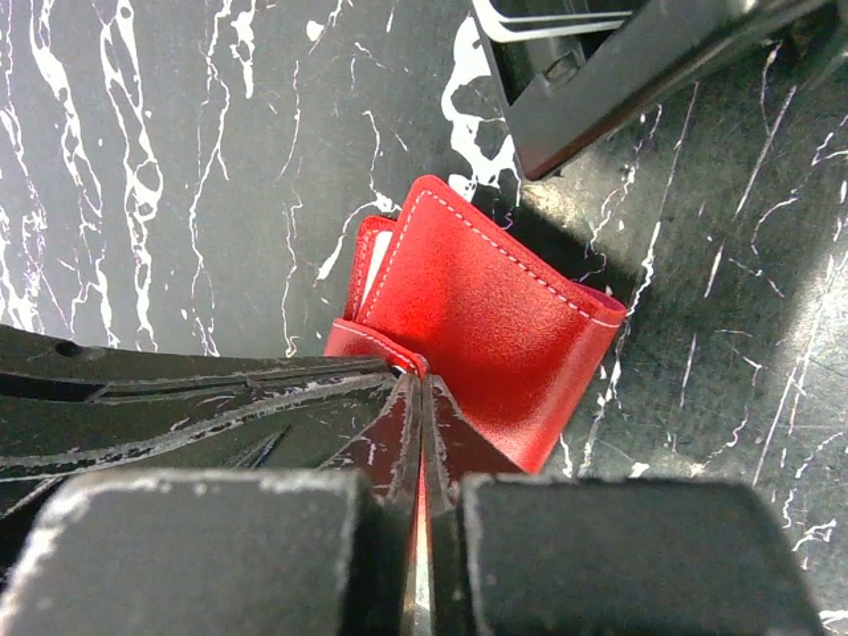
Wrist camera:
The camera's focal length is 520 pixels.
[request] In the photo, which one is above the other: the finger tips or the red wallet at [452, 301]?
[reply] In the photo, the red wallet at [452, 301] is above the finger tips.
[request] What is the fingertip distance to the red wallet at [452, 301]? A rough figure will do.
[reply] About 3 centimetres straight-line.
